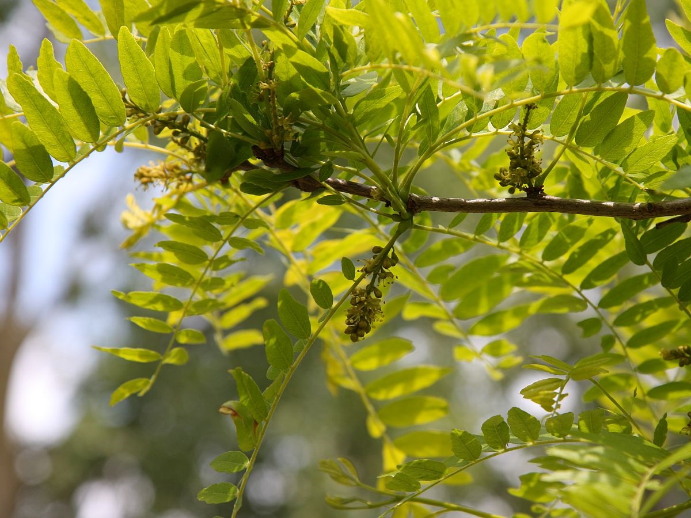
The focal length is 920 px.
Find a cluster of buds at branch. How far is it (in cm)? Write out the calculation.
Position in the image: (369, 294)
Edges: (352, 341), (391, 248)
Span in the image = √((391 - 352)² + (341 - 248)²) = 101 px
Actual span ≈ 2.9 cm
Distance = focal length × actual span / span in the image = 920 × 2.9 / 101 = 26.4 cm
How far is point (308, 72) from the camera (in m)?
0.247
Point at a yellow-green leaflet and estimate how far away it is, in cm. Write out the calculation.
Position in the image: (42, 118)
Edges: (11, 75), (71, 159)
Span in the image = √((71 - 11)² + (159 - 75)²) = 103 px
Actual span ≈ 2.9 cm
Distance = focal length × actual span / span in the image = 920 × 2.9 / 103 = 25.9 cm
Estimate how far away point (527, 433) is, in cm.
25.8
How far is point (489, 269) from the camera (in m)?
0.349
